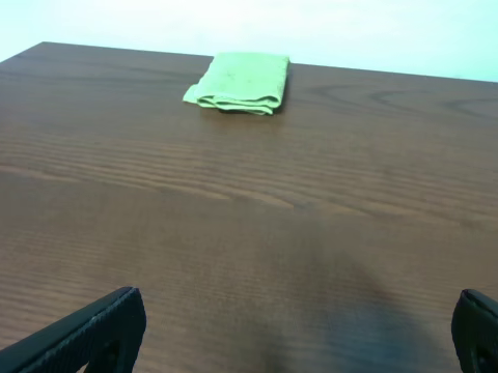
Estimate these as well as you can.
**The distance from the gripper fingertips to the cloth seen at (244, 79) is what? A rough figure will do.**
0.43 metres

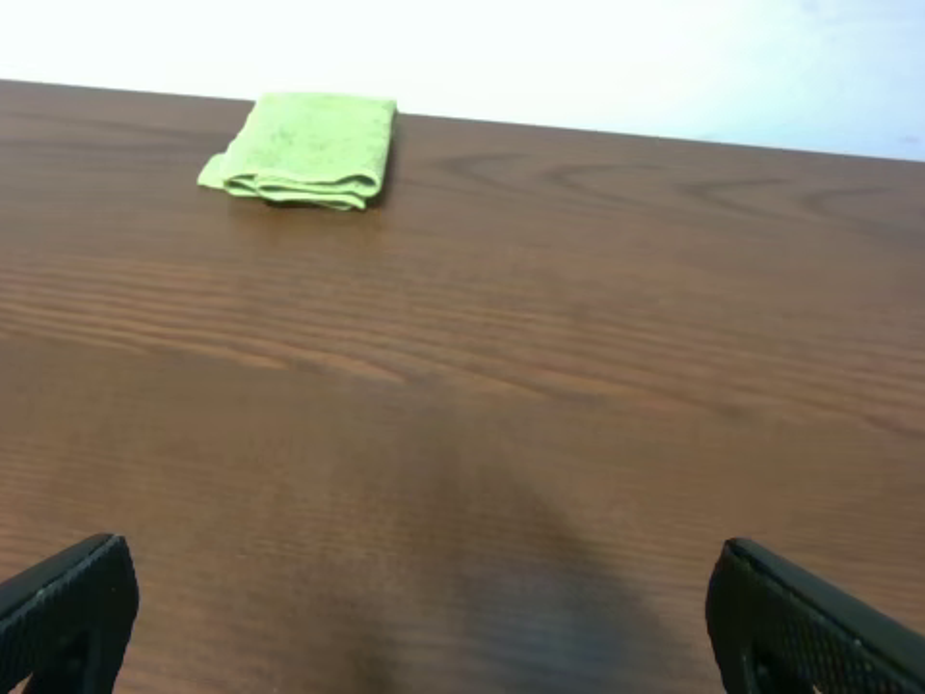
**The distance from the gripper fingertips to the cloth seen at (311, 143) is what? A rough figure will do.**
0.42 metres

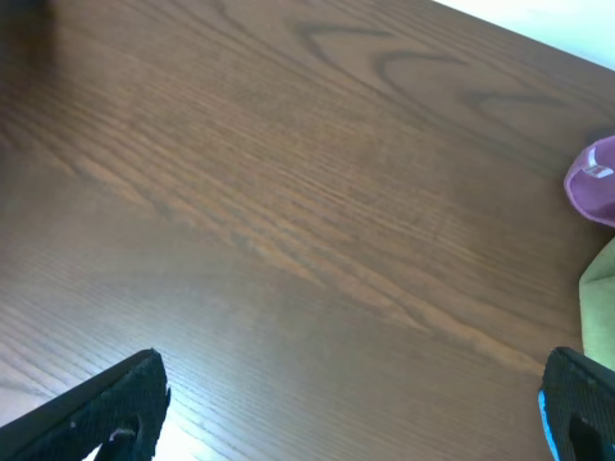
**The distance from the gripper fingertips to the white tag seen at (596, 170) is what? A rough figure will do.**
0.41 metres

